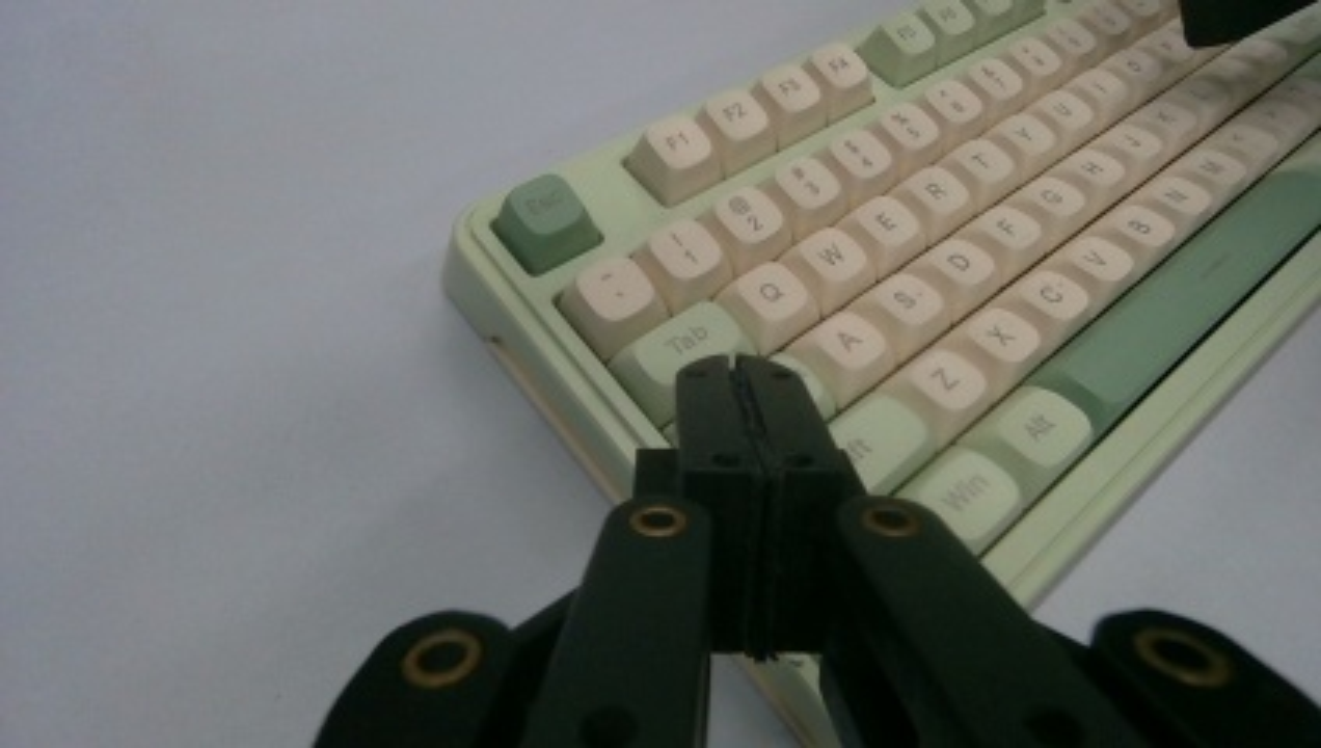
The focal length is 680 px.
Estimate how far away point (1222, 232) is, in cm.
16.6
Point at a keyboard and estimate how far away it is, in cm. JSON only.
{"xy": [979, 216], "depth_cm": 17.0}
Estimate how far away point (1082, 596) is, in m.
0.14
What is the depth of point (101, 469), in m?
0.15
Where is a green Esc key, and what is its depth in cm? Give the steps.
Location: (543, 225)
Edge pixels: (519, 189), (566, 259)
Size in the image = √((566 - 519)² + (259 - 189)²) = 84 px
Actual size ≈ 1.8 cm
Distance = focal length × actual size / size in the image = 680 × 1.8 / 84 = 14.6 cm
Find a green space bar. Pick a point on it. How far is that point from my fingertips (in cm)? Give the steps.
Where the fingertips would meet: at (718, 419), depth ≈ 11.4 cm
Green space bar: at (1120, 353), depth ≈ 14.5 cm
Ahead = object depth - fingertip depth = 14.5 - 11.4 = 3.1 cm
Right of the fingertips ≈ 8.9 cm
Down from the fingertips ≈ -1.2 cm
Total distance = √(ahead² + right² + down²) = √(3.1² + 8.9² + (-1.2)²) = 9.5 cm
